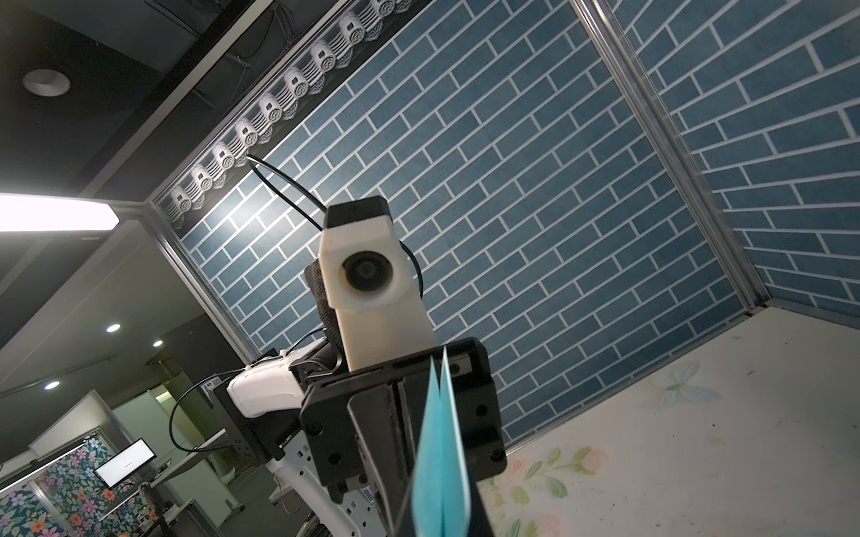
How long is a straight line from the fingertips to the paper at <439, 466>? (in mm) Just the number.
24

